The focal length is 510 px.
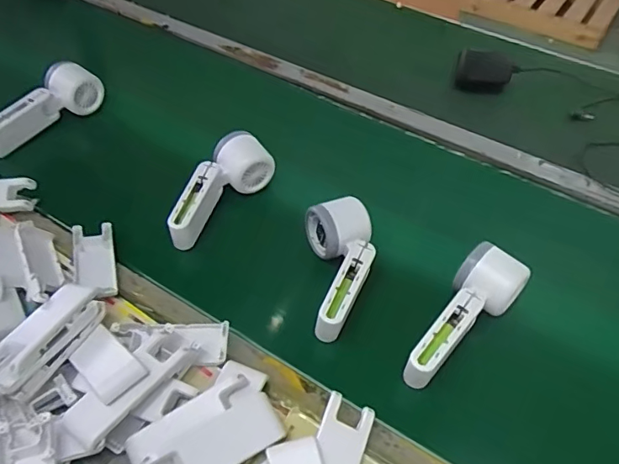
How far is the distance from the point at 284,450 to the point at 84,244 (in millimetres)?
305

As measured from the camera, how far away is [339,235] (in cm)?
52.9

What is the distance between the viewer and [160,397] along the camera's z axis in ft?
1.344

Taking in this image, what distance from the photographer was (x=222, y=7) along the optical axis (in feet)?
3.305

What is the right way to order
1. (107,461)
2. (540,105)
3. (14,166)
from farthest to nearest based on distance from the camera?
(540,105) > (14,166) > (107,461)

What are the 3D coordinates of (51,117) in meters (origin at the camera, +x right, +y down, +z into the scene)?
(-0.347, -0.154, 0.691)

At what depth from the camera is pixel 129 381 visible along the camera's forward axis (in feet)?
1.297

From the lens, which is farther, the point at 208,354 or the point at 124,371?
the point at 208,354

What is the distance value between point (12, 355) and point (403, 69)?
684 millimetres

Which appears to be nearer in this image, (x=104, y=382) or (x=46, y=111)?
(x=104, y=382)

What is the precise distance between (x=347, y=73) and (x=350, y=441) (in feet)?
1.949

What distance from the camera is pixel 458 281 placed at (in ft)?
1.667

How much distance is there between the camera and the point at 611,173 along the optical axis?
682 millimetres

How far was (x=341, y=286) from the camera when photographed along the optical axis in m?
0.492

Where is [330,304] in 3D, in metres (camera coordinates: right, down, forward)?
(0.019, 0.068, 0.478)

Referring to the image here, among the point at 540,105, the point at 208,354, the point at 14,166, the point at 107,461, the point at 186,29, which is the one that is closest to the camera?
the point at 107,461

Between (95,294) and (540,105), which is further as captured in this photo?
(540,105)

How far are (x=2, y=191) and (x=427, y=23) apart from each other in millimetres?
737

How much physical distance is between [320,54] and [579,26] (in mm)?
2156

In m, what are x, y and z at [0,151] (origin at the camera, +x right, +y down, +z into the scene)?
(-0.391, -0.102, 0.648)

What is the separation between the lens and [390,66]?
2.756 ft

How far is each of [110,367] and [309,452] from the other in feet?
0.554

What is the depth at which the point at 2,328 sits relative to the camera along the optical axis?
43.4 centimetres
